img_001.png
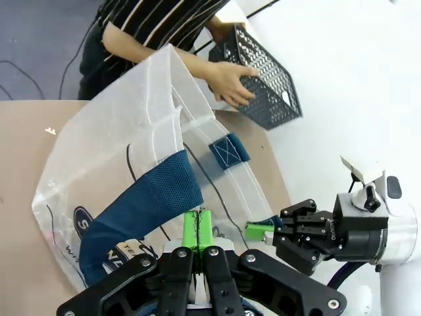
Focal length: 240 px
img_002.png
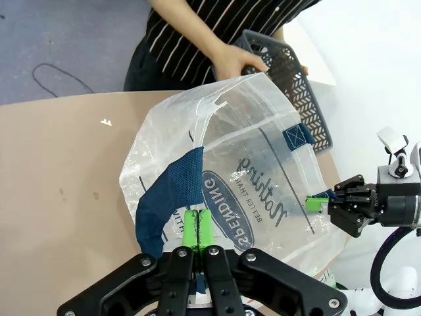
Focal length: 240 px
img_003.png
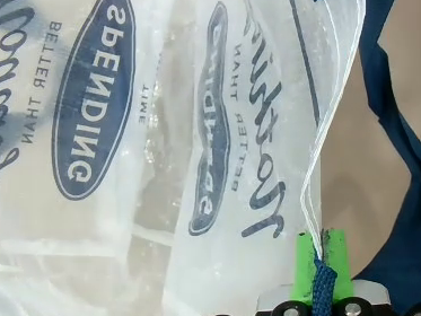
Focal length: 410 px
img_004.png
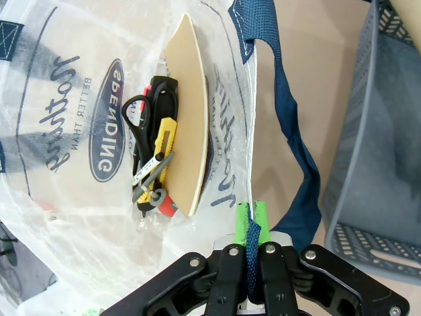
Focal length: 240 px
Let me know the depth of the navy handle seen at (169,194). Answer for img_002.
15.8 cm
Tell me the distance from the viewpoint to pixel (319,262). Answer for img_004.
9.0 cm
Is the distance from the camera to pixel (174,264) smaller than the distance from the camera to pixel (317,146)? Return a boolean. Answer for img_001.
true
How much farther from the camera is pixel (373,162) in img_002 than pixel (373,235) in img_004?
87.0 cm
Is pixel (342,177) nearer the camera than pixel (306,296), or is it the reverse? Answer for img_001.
pixel (306,296)
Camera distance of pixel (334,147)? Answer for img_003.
32.5 cm
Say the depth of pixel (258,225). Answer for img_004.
12.4 cm
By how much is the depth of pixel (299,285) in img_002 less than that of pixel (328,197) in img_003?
24.1 cm
